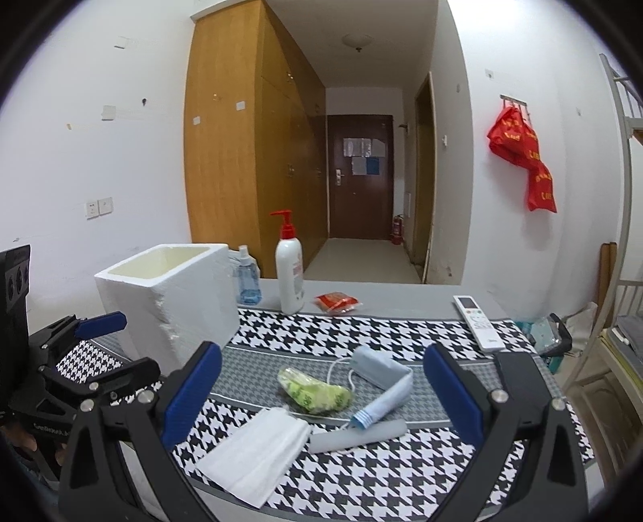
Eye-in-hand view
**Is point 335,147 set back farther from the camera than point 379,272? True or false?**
True.

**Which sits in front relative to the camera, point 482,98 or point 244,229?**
Point 482,98.

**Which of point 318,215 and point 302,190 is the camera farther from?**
Point 318,215.

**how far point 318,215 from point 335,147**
4.0 feet.

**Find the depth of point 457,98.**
3.5 feet.

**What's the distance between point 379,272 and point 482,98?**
6.7 feet.

